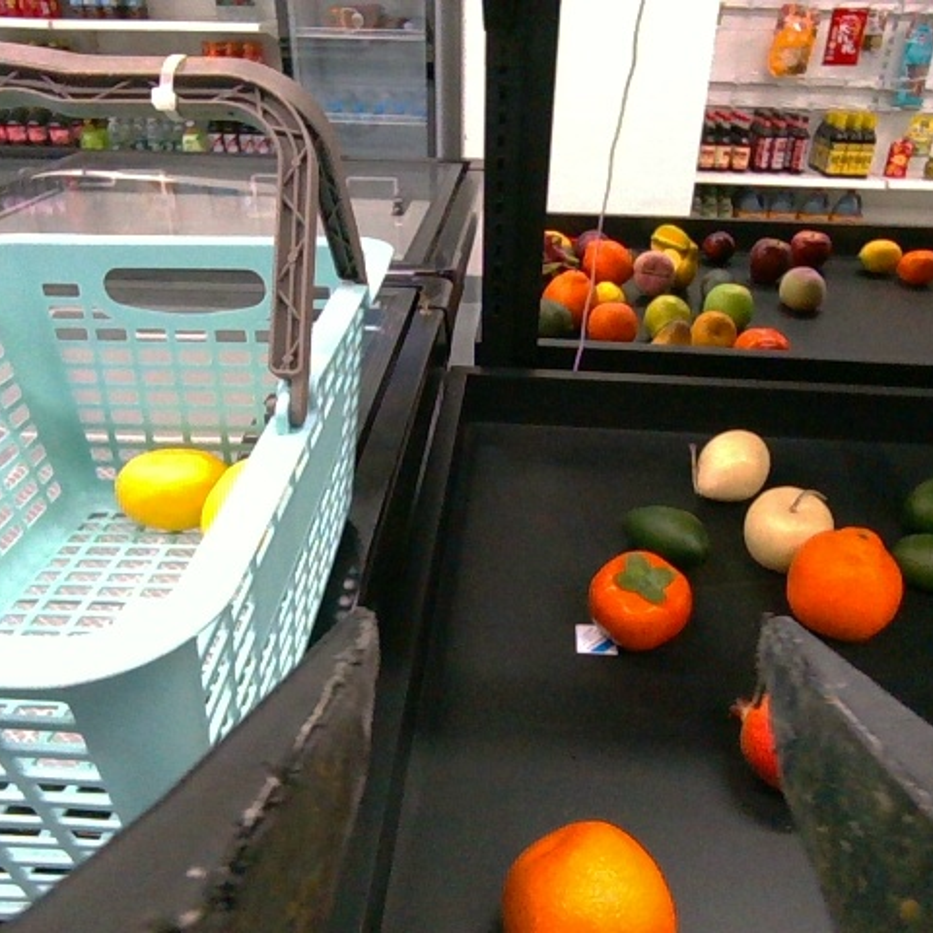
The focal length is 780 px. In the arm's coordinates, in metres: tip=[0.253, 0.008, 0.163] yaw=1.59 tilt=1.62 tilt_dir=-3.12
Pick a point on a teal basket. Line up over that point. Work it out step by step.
Teal basket: pixel (67, 652)
Going straight down, the gripper lands: below the picture
Offset right in the picture ≈ -0.104 m
Offset up in the picture ≈ 0.055 m
Picture right, in the arm's axes = (cos(yaw), sin(yaw)) = (cos(1.59), sin(1.59)) = (-0.019, 1.000)
Picture up, in the arm's axes = (-sin(yaw), cos(yaw)) = (-1.000, -0.019)
Move = offset right · picture right + offset up · picture up = -0.104 · (-0.019, 1.000) + 0.055 · (-1.000, -0.019) = (-0.053, -0.105) m
Target = tip + move = (0.253, 0.008) + (-0.053, -0.105) = (0.200, -0.097) m
Distance to move = √((-0.053)² + (-0.105)²) = 0.118 m
Lined up before the move (within 0.02 m)? 0.118 ≥ 0.02, so no
